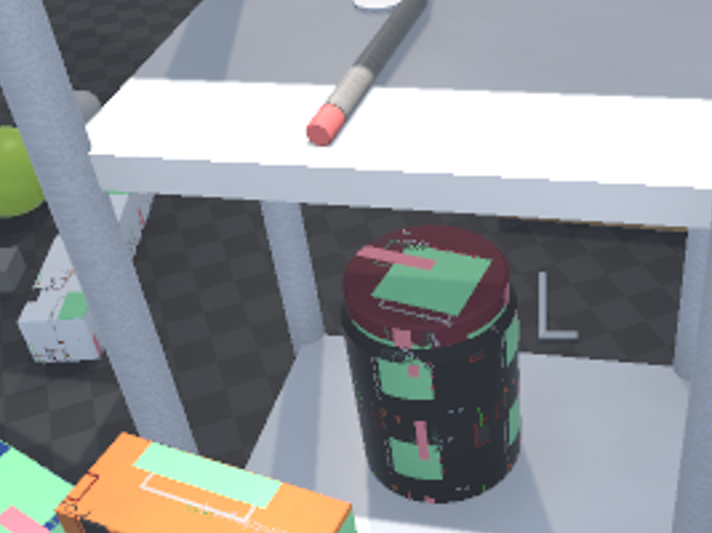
closer to viewer the jar at column 433, row 361 vs point column 502, row 491 ... The jar at column 433, row 361
point column 390, row 270 depth ... 18.6 inches
viewer distance to point column 12, row 513 ... 19.6 inches
